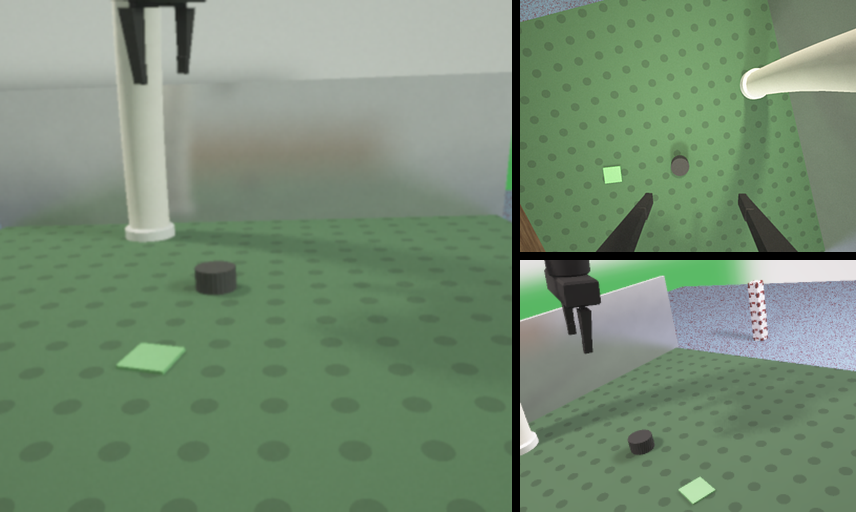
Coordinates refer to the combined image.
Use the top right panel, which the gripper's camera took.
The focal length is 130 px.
Is the tile seen at (612, 174) more distant from the camera than 0.9 m? Yes or no?
Answer:
no
Straight-line distance, the cap seen at (679, 165) to the tile seen at (612, 174)?
Answer:
0.202 m
Now find how far the spot at (810, 0) is from the spot at (701, 188).
Answer:
0.556 m
From where this photo was taken, how far away is the cap seen at (679, 165)?
Answer:
0.393 m
What's the depth of the spot at (701, 188) in this frame?
Answer:
0.438 m
Could you estimate how far the spot at (654, 91) is from the camera?
Answer:
0.395 m
What distance separates the spot at (594, 153) from the spot at (654, 91)?
Answer:
0.251 m
